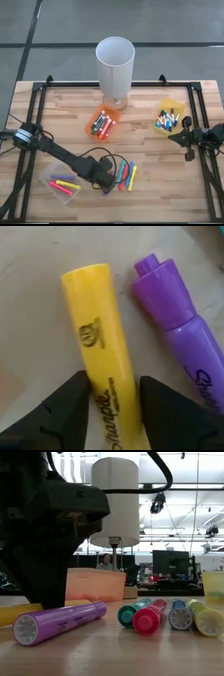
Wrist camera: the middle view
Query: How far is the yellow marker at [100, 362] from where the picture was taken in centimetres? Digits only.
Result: 9
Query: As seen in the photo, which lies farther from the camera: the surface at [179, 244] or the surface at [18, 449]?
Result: surface at [179, 244]
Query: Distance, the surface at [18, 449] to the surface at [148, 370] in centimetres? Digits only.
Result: 8
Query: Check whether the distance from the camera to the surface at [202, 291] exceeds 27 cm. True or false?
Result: False.
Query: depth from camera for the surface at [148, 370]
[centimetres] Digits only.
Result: 11
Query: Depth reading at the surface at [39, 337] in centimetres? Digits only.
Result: 10
